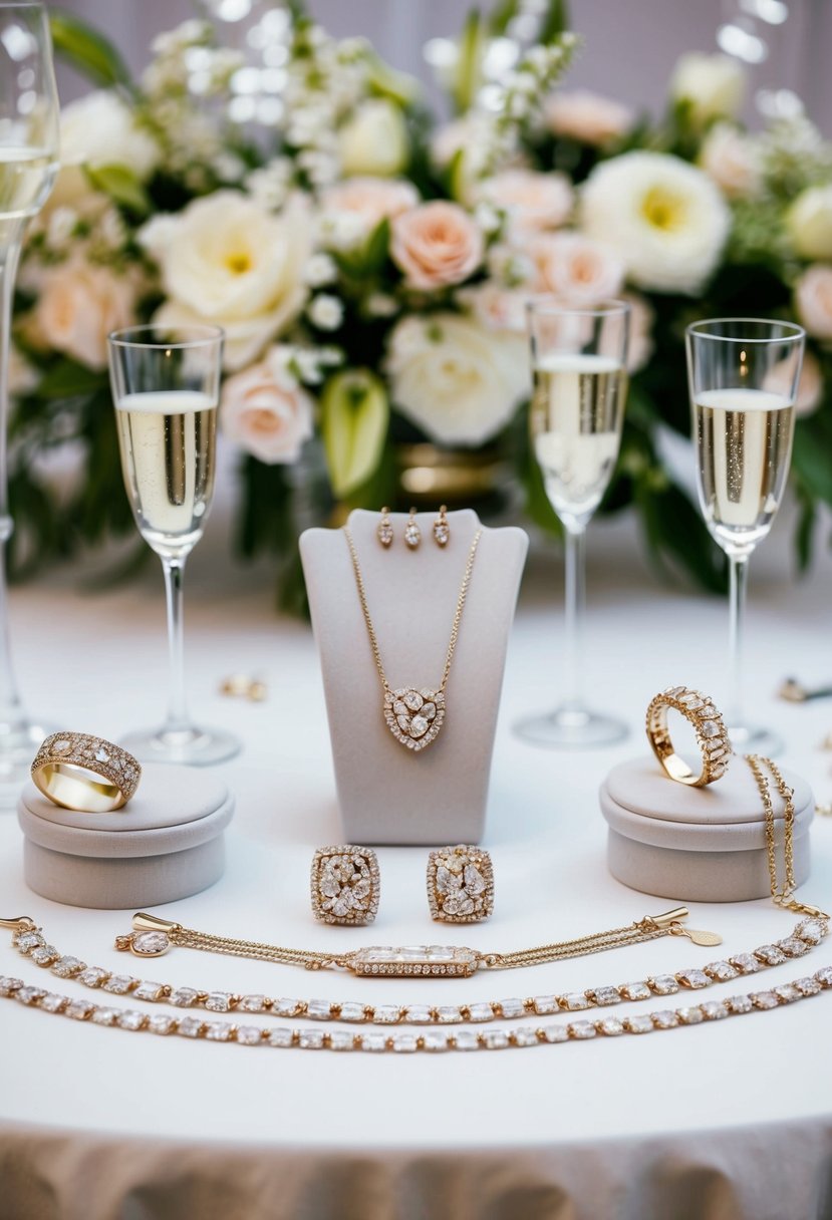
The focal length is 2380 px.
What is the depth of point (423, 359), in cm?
92.1
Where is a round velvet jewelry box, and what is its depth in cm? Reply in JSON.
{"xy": [129, 843], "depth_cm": 67.0}
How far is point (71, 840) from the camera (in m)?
0.673
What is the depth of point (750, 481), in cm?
75.4
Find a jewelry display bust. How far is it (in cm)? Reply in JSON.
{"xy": [418, 662], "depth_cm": 72.8}
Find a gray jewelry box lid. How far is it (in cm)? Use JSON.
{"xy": [696, 808], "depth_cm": 67.4}
